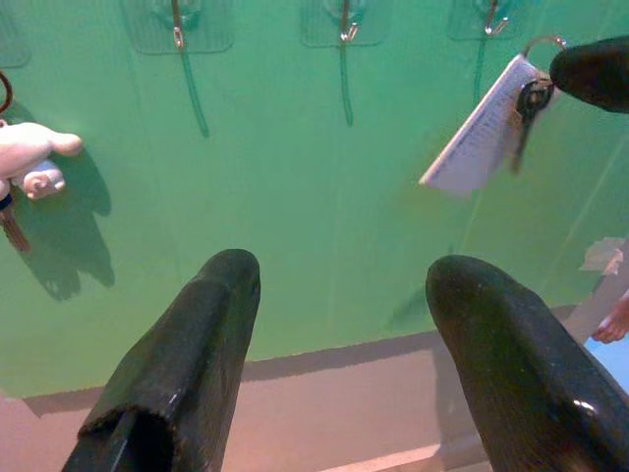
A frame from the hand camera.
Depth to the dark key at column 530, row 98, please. around 25.2 cm
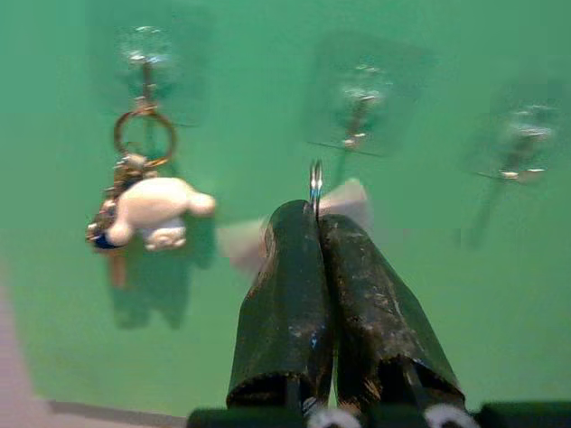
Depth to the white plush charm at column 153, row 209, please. around 17.0 cm
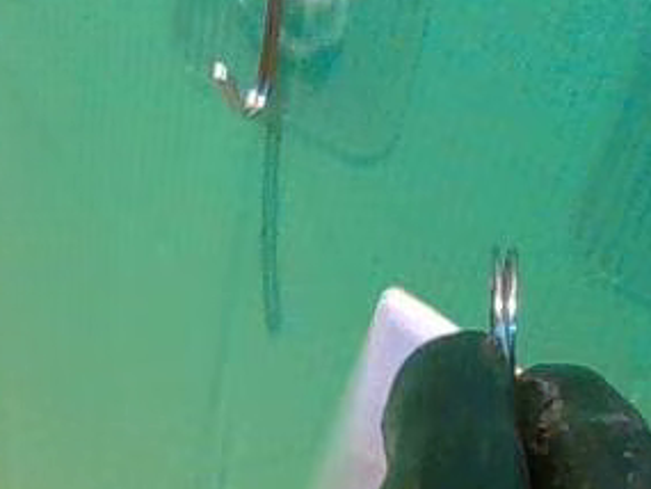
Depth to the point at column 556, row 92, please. around 14.5 cm
